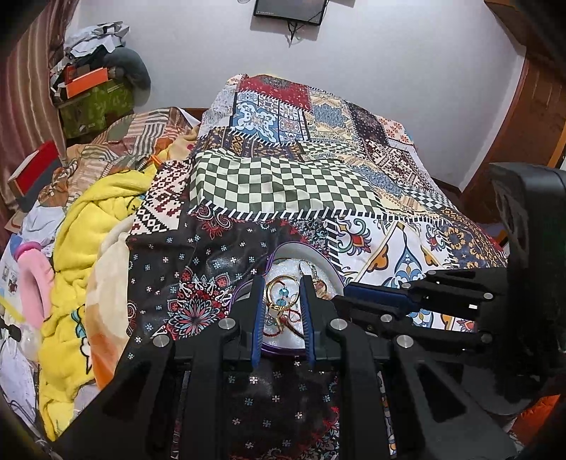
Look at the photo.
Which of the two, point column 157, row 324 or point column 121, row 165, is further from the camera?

Point column 121, row 165

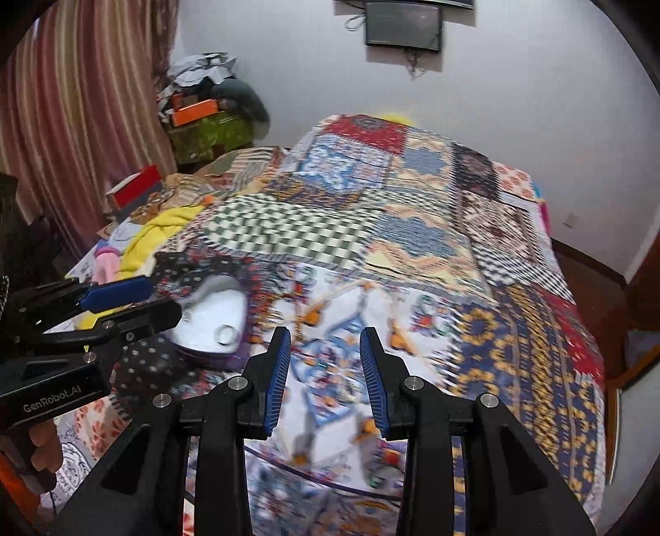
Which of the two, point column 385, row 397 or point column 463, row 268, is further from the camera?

Point column 463, row 268

